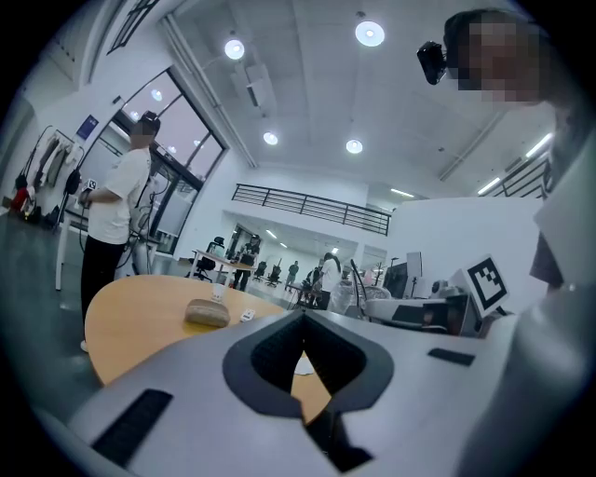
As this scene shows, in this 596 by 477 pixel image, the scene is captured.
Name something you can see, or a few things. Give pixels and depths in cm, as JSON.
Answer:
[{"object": "case", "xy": [206, 315], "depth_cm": 40.9}]

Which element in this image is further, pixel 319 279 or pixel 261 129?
pixel 261 129

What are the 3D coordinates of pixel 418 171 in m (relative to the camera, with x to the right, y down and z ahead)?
(4.201, -2.406, 3.843)

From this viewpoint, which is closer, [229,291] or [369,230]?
[229,291]

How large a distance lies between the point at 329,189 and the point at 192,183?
4.662 metres

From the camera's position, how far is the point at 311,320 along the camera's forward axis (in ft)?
0.311

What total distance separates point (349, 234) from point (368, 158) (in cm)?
277.7

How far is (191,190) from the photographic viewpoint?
3.878m

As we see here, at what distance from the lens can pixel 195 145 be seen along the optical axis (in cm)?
337.9

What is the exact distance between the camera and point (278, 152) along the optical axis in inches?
199.37

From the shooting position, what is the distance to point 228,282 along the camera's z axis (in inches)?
88.53

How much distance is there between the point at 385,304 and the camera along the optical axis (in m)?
0.152

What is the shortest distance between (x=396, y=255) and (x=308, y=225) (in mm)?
2719

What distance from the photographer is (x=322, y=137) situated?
4.112 meters

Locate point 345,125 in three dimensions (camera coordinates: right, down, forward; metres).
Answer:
(1.408, -3.527, 3.529)

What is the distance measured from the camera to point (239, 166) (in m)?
5.137

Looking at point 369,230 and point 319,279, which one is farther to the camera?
point 369,230

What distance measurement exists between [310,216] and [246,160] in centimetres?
380.1
